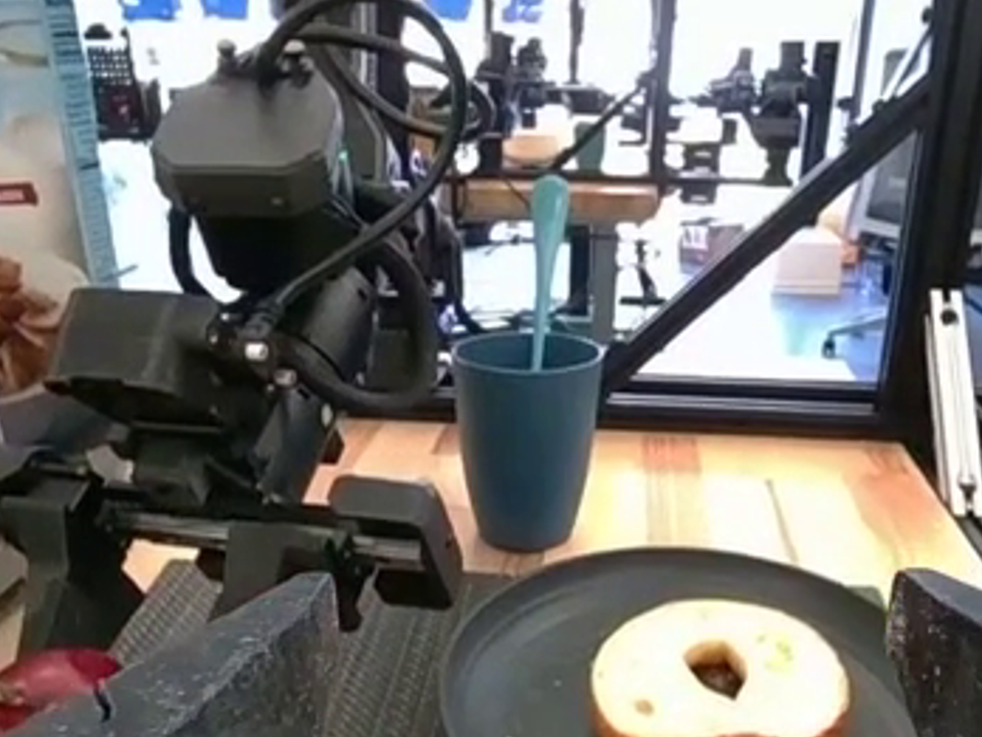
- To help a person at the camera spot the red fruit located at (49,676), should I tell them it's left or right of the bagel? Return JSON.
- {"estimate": "left"}
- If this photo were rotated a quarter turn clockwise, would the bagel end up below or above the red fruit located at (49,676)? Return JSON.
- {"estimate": "below"}
